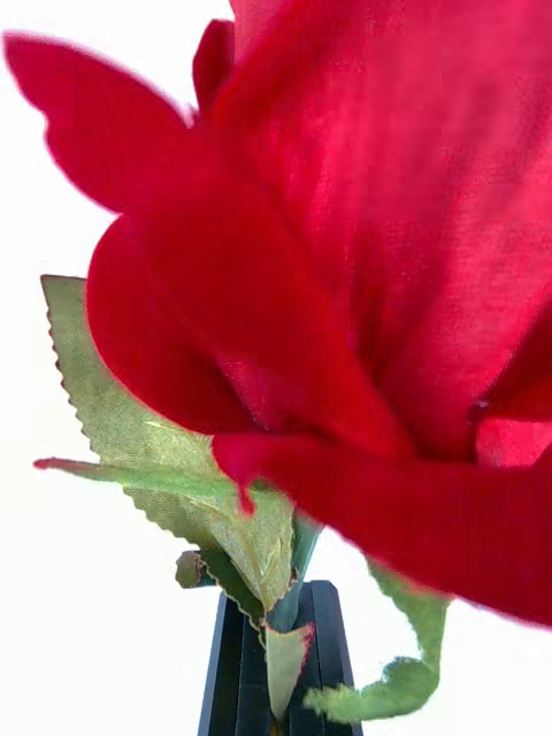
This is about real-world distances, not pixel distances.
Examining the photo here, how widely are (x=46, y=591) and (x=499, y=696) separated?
1.081ft

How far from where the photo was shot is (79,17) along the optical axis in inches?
7.48

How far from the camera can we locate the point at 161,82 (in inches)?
8.00

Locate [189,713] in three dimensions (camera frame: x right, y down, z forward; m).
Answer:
(-0.059, 0.250, 0.324)

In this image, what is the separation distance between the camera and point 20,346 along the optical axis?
0.224 meters

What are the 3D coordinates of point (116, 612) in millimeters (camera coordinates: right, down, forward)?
(-97, 154, 285)

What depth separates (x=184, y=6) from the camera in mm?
196

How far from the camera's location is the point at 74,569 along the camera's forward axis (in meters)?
0.269

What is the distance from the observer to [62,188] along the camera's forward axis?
20.8cm

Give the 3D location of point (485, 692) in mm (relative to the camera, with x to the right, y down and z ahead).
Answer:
(163, 244, 337)

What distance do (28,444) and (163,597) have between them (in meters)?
0.132

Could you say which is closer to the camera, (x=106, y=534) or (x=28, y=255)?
(x=28, y=255)

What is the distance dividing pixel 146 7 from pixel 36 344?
161 millimetres

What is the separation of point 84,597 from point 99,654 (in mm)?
48

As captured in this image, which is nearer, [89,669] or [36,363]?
[36,363]

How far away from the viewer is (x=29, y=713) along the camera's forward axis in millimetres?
295

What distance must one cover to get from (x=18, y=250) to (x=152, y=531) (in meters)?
0.173

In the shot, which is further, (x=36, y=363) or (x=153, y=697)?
(x=153, y=697)

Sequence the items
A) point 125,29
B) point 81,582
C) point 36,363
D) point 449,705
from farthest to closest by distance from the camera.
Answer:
1. point 449,705
2. point 81,582
3. point 36,363
4. point 125,29

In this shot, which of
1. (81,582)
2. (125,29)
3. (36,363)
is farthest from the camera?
(81,582)

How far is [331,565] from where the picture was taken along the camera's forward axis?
0.296 metres

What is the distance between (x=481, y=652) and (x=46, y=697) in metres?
0.313

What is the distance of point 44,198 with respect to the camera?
207mm
